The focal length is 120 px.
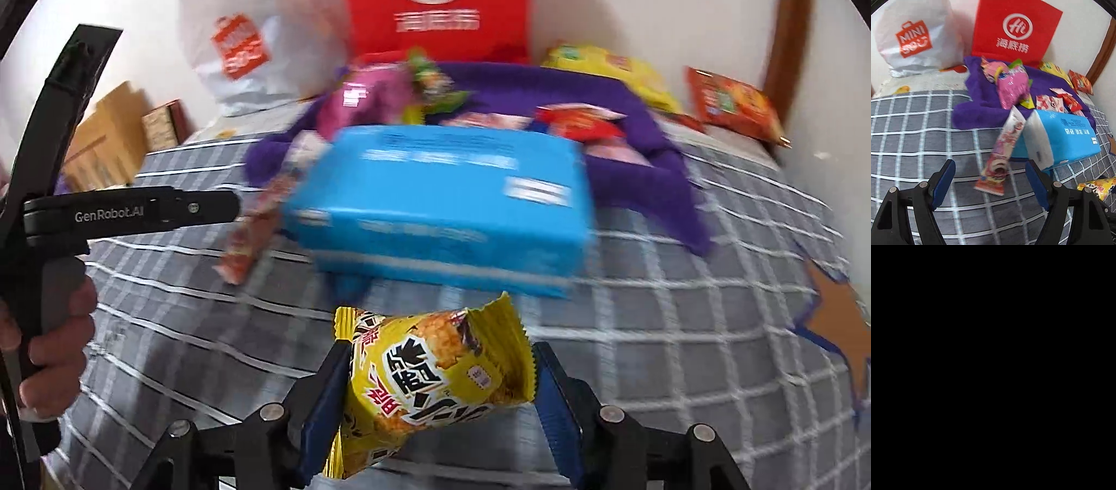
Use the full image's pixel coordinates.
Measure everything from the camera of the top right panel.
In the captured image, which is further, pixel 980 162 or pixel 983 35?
pixel 983 35

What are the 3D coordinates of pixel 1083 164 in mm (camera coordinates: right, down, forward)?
(201, 88, 187)

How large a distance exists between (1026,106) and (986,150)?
128 mm

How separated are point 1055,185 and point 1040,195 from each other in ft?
0.04

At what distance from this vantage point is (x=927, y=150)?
14.6cm

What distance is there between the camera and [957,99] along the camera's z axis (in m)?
0.21

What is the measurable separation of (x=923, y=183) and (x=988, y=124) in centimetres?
13.3

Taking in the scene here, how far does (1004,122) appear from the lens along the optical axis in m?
0.18

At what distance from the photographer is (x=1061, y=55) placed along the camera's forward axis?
42.1 cm

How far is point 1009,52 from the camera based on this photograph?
0.30 meters

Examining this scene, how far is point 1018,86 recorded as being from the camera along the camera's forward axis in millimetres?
195

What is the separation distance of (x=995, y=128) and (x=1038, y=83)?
0.23 meters

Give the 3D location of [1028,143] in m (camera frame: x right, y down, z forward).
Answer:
(0.057, 0.032, 0.180)

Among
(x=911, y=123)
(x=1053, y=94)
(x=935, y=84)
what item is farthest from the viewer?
(x=1053, y=94)

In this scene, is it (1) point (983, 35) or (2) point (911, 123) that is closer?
(2) point (911, 123)

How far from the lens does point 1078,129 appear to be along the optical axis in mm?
159

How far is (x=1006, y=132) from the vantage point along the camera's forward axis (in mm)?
156
